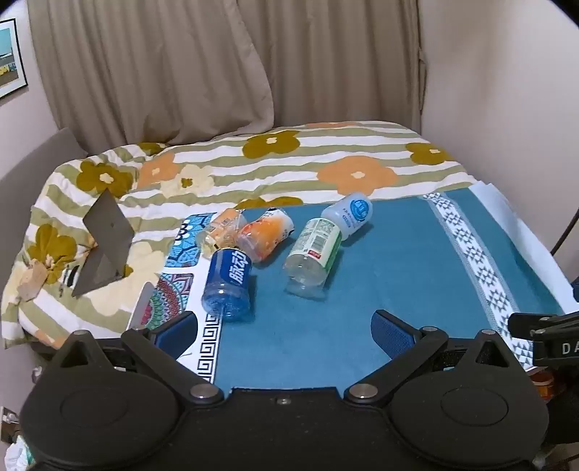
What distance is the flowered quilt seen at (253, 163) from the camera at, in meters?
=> 1.095
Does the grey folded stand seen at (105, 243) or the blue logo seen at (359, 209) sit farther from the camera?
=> grey folded stand
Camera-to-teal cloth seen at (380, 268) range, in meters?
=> 0.404
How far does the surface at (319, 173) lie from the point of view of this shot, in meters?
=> 0.975
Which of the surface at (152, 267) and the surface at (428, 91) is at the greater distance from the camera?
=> surface at (428, 91)
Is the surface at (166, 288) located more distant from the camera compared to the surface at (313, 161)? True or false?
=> false
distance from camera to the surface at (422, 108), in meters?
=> 1.276
